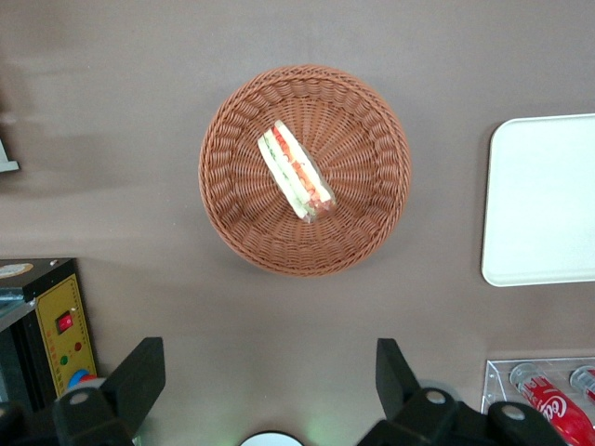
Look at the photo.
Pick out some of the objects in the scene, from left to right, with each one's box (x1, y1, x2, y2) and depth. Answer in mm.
1. black and yellow machine: [0, 258, 96, 412]; 511 mm
2. white round object: [0, 263, 33, 279]; 537 mm
3. round wicker basket: [199, 65, 411, 276]; 526 mm
4. wrapped sandwich: [258, 121, 337, 222]; 463 mm
5. white rectangular tray: [482, 357, 595, 424]; 642 mm
6. white rectangular tray: [483, 113, 595, 286]; 566 mm
7. red soda bottle: [510, 363, 595, 446]; 532 mm

